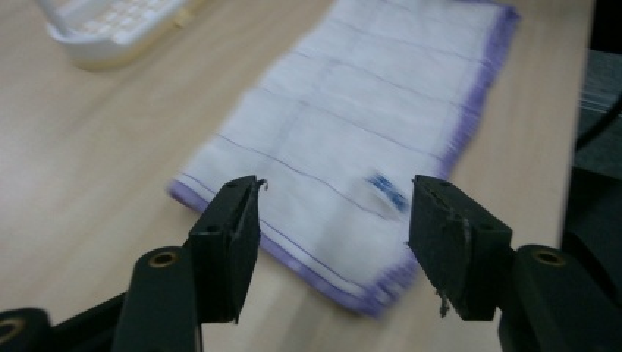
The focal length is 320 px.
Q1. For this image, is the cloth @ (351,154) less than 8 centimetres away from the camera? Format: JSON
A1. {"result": false}

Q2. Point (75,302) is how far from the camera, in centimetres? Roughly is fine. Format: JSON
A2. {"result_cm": 15}

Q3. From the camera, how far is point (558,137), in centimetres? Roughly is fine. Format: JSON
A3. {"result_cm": 19}

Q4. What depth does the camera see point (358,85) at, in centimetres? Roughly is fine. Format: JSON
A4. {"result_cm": 22}

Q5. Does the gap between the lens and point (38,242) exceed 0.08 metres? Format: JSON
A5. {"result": true}

